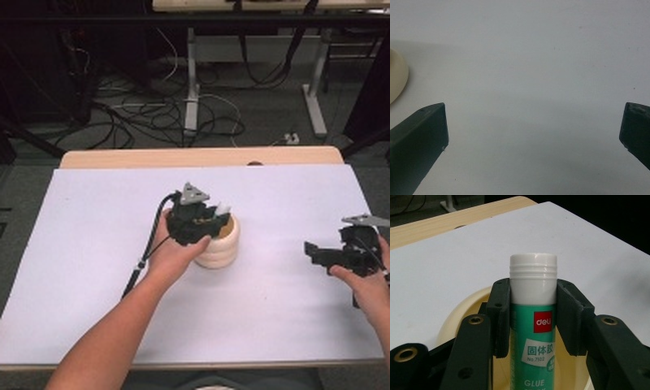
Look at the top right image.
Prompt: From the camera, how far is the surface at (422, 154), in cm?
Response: About 7.1 centimetres.

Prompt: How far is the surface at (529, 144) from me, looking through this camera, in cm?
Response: About 16.0 centimetres.

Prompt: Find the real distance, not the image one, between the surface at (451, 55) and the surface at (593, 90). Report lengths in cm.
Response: About 18.3 centimetres.

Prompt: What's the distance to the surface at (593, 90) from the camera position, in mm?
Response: About 181 millimetres.

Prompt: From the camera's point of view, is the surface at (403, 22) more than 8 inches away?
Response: Yes.

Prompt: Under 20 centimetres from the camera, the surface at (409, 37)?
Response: No.

